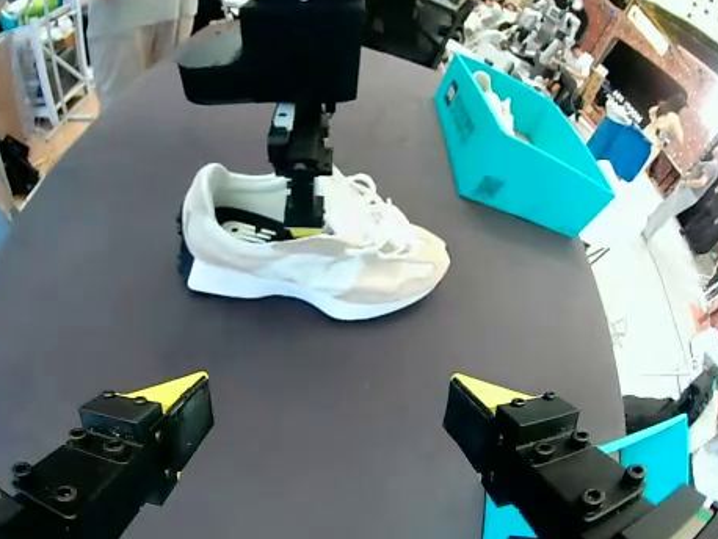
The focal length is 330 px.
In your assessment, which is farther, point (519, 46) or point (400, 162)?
point (519, 46)

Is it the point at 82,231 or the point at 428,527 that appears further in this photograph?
the point at 82,231

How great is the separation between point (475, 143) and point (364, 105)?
24.2 centimetres

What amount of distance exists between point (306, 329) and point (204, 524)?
219 millimetres

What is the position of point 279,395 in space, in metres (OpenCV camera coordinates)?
(-0.072, 0.118, 0.285)

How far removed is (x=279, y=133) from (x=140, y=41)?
976mm

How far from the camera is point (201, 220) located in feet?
0.804

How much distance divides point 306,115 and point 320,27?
57mm

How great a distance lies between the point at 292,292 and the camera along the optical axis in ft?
1.027

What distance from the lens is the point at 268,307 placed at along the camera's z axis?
1.074ft

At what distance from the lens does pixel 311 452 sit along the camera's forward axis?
0.869 ft

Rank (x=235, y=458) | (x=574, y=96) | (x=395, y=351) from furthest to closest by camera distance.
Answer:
1. (x=574, y=96)
2. (x=395, y=351)
3. (x=235, y=458)

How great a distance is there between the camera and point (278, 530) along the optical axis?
216 millimetres

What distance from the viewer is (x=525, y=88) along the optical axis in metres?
0.660

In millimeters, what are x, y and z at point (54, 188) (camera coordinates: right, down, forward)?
(-424, -112, 304)

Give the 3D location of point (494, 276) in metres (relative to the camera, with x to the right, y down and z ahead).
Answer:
(0.197, 0.011, 0.451)

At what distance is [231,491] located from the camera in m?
0.223

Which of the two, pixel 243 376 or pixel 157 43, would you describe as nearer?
pixel 243 376

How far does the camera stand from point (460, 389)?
10.3cm

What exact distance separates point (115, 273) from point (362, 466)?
1.063ft

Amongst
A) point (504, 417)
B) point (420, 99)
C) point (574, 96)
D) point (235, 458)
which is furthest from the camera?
point (574, 96)

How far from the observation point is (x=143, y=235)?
0.321 metres

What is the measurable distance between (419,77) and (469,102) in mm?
340
